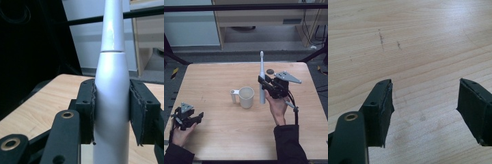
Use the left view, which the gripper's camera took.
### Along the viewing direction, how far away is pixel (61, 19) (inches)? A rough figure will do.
about 59 in

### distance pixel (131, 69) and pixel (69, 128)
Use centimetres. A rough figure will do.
about 160 cm

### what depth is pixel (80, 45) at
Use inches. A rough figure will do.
about 69 in

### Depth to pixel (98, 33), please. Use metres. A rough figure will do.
about 1.54 m

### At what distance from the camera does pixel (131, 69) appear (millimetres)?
about 1560 mm

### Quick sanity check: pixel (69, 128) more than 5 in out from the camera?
nope

